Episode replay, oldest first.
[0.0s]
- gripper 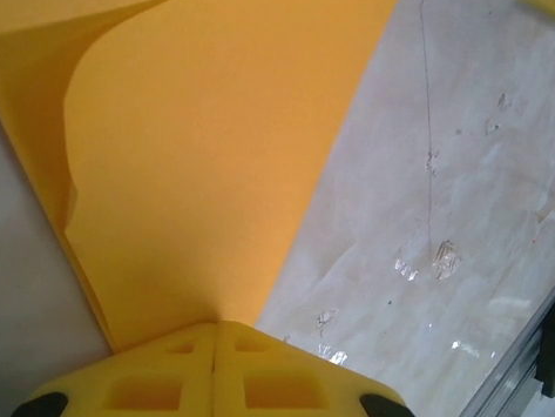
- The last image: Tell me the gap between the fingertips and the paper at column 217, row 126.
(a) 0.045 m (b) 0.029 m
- (a)
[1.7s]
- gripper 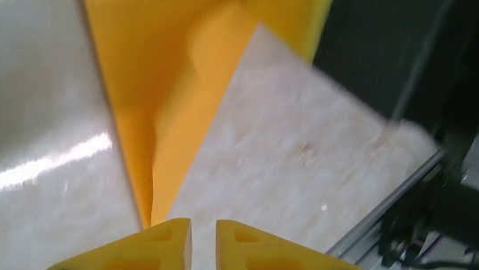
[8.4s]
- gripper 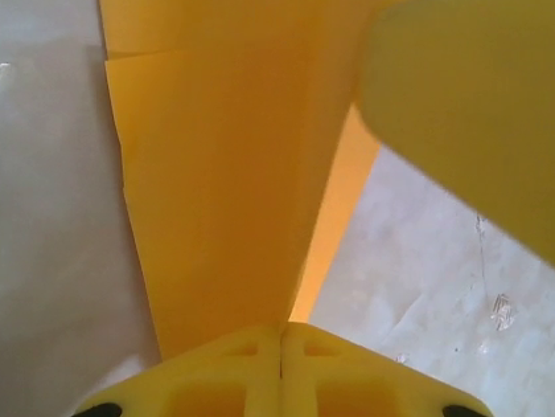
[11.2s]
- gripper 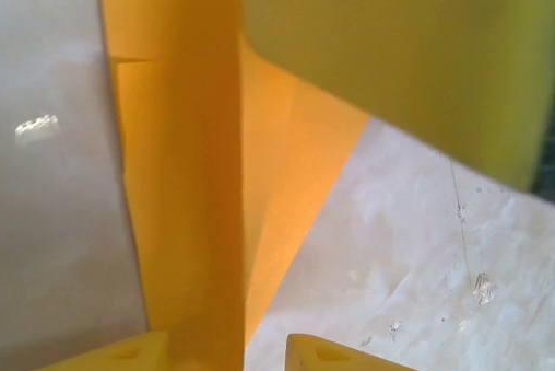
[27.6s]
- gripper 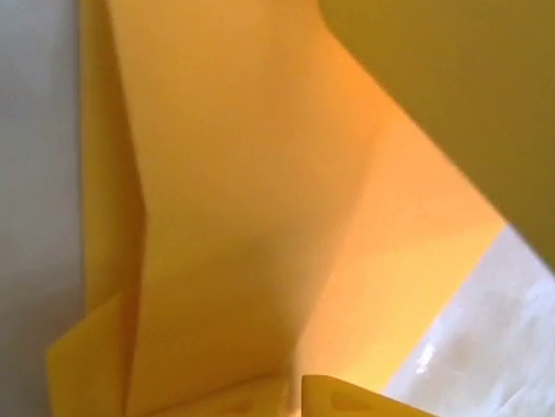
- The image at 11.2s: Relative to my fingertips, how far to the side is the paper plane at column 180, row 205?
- Left by 0.011 m
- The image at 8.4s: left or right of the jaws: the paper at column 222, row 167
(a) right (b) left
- (b)
